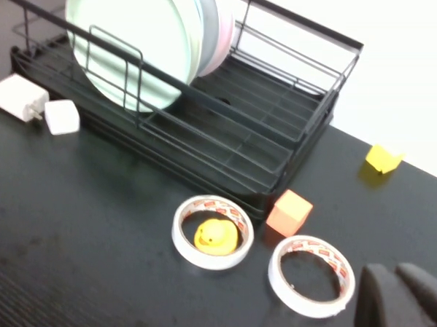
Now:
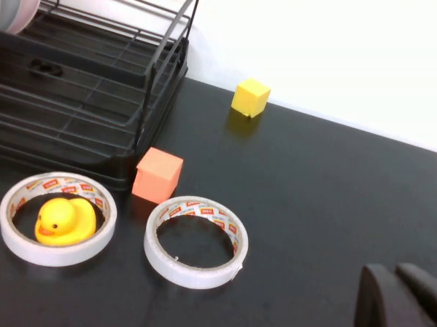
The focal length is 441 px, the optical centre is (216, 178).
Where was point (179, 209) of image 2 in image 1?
[301, 245]
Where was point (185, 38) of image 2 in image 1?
[337, 92]
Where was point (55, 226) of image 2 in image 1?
[210, 240]
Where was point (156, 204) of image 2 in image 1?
[284, 237]
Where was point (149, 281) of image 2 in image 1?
[267, 297]
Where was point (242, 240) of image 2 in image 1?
[349, 285]
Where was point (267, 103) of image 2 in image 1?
[401, 161]
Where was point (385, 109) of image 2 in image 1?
out of view
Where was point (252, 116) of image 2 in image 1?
[384, 172]
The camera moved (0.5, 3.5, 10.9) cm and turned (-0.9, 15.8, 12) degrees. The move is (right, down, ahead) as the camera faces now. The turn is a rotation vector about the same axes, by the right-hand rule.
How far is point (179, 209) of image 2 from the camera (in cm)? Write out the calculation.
Same point in image 1: (301, 245)
Lens distortion: small
Without the rotation = (301, 245) rotated by (0.9, -15.8, -12) degrees = (190, 231)
Shift in y = 231 - 209 = 22 px
Pixels from centre = 231 - 178 = 53 px
Depth = (focal length · move down - pixels from centre · move ahead) / shift = (441 · 3.5 - 53 · 10.9) / 22 = (1543.5 - 577.7) / 22 = 965.8 / 22 = 43.9 cm
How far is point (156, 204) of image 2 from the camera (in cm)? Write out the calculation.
Same point in image 1: (284, 237)
Lens distortion: small
Without the rotation = (284, 237) rotated by (0.9, -15.8, -12) degrees = (172, 227)
Shift in y = 227 - 204 = 23 px
Pixels from centre = 227 - 178 = 49 px
Depth = (focal length · move down - pixels from centre · move ahead) / shift = (441 · 3.5 - 49 · 10.9) / 23 = (1543.5 - 534.1) / 23 = 1009.4 / 23 = 43.9 cm
